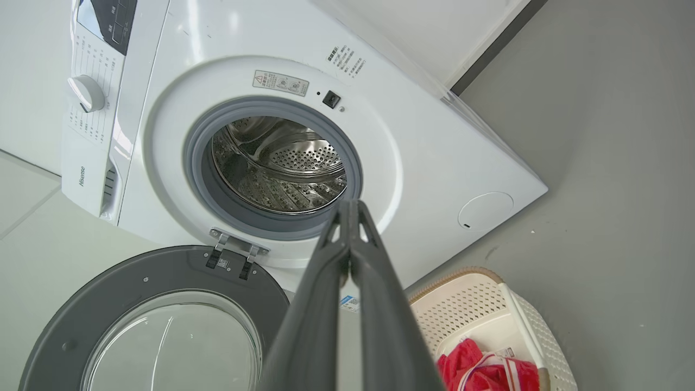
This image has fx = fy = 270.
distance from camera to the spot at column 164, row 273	0.53 metres
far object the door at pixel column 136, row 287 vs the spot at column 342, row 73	the door at pixel column 136, row 287
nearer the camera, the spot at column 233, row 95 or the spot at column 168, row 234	the spot at column 233, row 95
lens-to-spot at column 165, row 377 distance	0.48 metres
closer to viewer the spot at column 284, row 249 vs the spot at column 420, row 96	the spot at column 420, row 96
